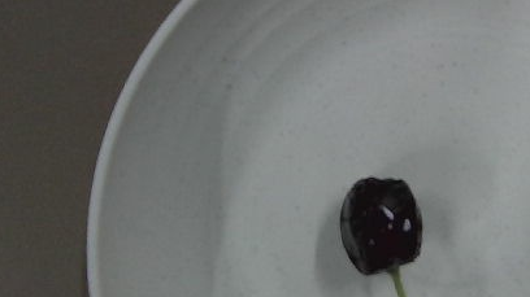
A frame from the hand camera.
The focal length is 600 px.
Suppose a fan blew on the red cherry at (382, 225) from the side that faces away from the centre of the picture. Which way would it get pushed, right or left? Left.
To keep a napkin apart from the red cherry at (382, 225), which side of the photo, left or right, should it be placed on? Left.
